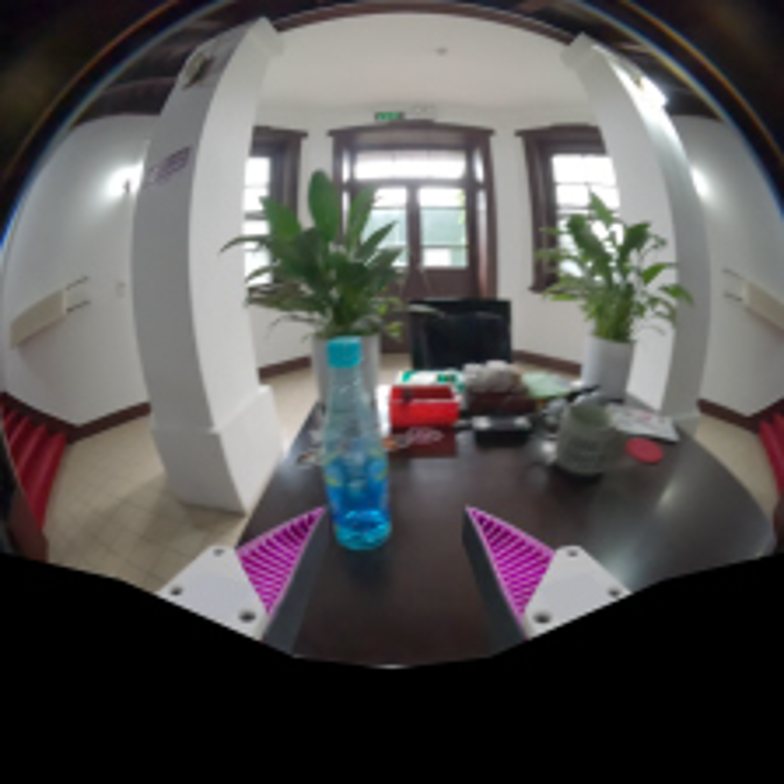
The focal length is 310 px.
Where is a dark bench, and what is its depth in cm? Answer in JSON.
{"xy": [421, 561], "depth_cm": 31.3}
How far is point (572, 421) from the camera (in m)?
0.427
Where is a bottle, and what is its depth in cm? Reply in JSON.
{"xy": [355, 449], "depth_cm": 27.8}
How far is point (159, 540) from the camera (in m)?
1.102
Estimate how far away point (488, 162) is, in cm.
268.2
